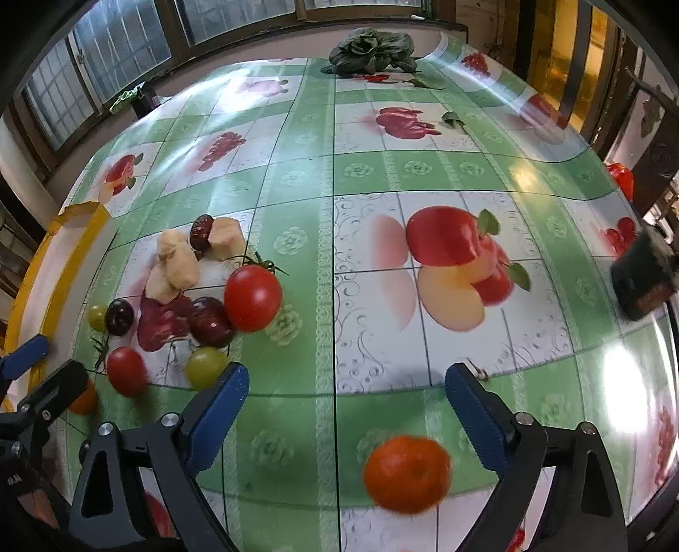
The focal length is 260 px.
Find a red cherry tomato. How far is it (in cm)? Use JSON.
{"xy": [253, 294], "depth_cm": 12.1}
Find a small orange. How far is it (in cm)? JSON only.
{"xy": [406, 474], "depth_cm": 7.7}
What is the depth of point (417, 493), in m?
0.073
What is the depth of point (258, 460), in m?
0.105
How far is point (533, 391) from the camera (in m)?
0.106
